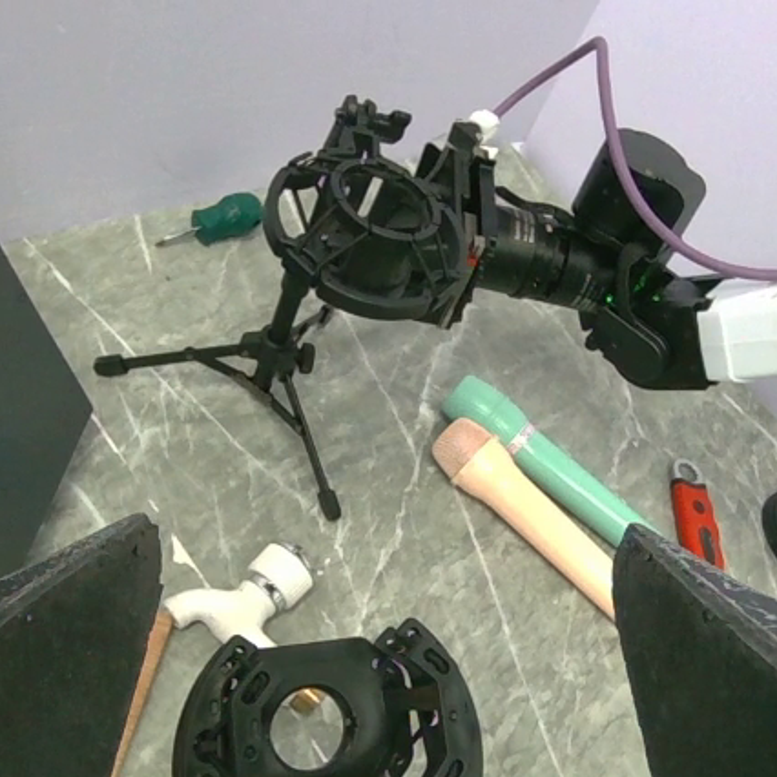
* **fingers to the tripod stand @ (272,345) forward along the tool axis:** 0.30 m
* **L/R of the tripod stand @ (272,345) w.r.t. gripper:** left
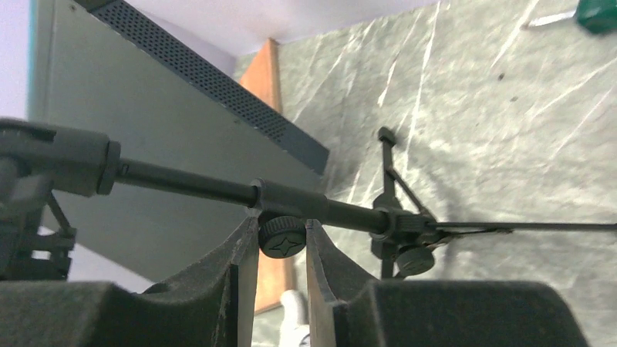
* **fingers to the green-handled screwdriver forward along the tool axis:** 0.10 m
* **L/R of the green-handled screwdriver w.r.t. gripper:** right
